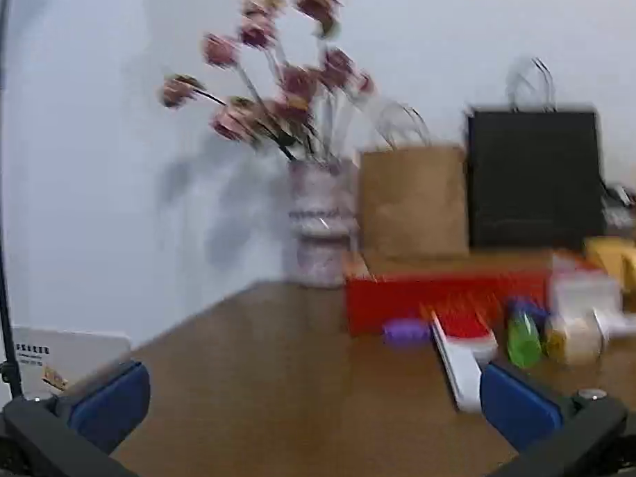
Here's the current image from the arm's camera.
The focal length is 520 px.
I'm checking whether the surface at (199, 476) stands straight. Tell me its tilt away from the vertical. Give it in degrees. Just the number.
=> 90
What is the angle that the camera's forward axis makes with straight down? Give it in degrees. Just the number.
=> 85
